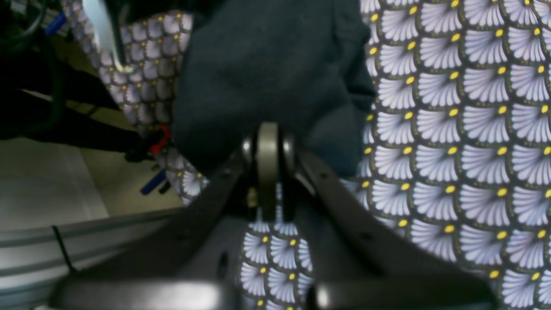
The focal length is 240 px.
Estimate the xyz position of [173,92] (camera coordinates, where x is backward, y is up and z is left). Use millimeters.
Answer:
(-275, 74, 121)

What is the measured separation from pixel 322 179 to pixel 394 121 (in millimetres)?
134

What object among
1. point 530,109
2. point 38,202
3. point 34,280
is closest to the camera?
point 530,109

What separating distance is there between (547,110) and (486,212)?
0.251 feet

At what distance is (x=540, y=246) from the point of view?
0.148 meters

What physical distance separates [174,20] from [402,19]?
0.798ft

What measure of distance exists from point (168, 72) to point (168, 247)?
0.275 m

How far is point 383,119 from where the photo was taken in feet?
0.615

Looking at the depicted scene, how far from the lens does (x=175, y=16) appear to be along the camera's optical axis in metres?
0.276

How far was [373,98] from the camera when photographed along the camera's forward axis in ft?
0.625

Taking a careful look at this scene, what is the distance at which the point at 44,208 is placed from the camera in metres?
1.134

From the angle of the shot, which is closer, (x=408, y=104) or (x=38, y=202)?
(x=408, y=104)

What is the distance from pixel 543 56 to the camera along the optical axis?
153mm

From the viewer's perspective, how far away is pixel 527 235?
0.495 ft

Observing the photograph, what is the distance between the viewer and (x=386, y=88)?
0.616 feet

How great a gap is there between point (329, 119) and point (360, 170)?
51mm

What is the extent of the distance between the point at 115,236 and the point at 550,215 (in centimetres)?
40.9

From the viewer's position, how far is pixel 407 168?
179 mm

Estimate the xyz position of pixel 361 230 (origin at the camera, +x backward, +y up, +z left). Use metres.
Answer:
(-0.059, -0.019, -0.021)

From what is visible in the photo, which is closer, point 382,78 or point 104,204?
point 382,78

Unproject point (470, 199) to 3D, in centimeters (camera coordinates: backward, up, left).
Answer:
(-16.4, -3.1, -13.6)

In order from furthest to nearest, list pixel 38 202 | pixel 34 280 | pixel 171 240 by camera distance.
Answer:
pixel 38 202, pixel 34 280, pixel 171 240

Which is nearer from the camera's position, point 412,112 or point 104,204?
point 412,112
